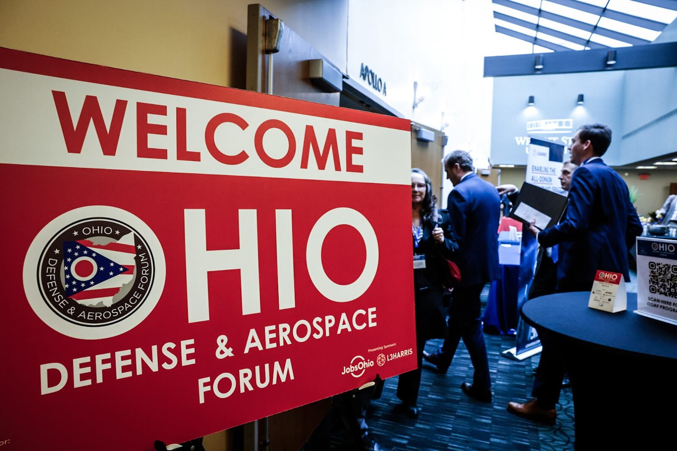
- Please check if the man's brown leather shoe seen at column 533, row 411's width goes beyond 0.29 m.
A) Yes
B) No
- B)
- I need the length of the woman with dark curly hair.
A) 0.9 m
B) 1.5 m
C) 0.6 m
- B)
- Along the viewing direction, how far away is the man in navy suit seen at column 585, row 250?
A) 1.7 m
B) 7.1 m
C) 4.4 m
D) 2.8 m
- D)
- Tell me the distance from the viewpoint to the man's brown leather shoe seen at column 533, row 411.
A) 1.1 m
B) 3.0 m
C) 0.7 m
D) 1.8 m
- B)
